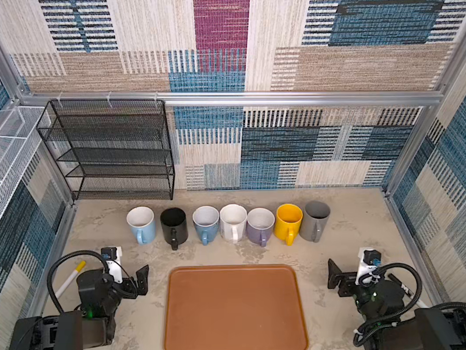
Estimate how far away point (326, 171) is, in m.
1.221
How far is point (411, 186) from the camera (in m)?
1.144
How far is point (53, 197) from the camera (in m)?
1.165
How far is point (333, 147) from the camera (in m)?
1.144
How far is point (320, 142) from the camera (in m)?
1.125
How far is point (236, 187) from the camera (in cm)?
126.6
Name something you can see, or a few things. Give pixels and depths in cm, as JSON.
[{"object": "grey mug", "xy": [316, 213], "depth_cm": 101.6}, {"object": "black mug", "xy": [173, 222], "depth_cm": 102.6}, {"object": "purple mug", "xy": [260, 223], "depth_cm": 110.2}, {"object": "white faceted mug", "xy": [233, 217], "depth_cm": 105.9}, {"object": "yellow mug", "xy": [288, 216], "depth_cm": 107.7}, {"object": "blue patterned mug", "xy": [206, 219], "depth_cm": 106.3}]
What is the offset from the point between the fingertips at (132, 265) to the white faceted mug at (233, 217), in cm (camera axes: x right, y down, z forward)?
29.1, -13.8, 11.1
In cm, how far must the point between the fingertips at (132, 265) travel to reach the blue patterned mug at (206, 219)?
26.9
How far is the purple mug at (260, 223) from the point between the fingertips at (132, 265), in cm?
42.8
